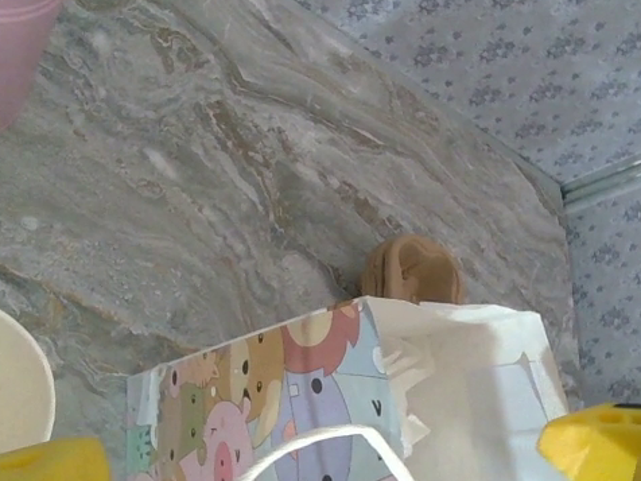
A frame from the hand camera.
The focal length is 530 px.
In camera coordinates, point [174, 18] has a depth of 0.517 metres.
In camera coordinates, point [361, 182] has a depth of 0.603 metres.
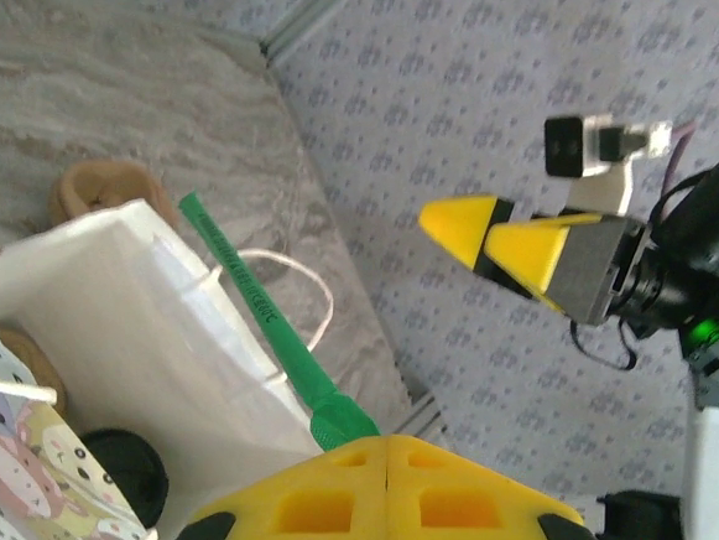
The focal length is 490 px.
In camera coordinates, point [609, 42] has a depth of 0.662 metres.
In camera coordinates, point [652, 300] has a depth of 0.323 metres.
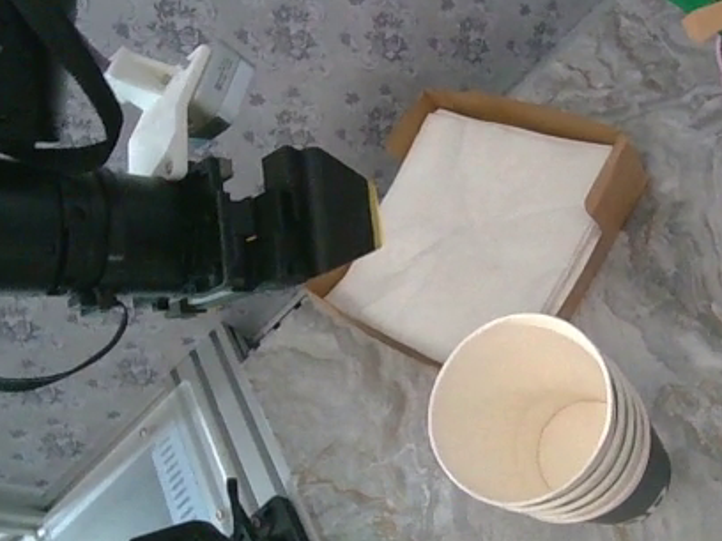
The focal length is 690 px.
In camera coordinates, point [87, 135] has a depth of 0.562 metres.
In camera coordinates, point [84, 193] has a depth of 0.295 metres.
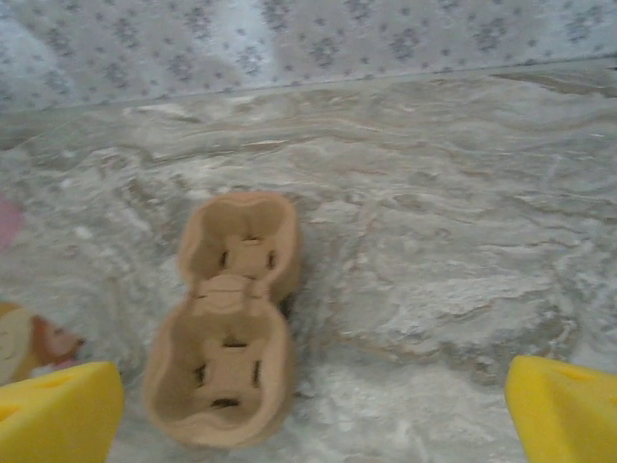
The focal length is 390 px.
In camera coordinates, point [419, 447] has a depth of 0.299 metres.
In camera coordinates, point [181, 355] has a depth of 0.310 metres.
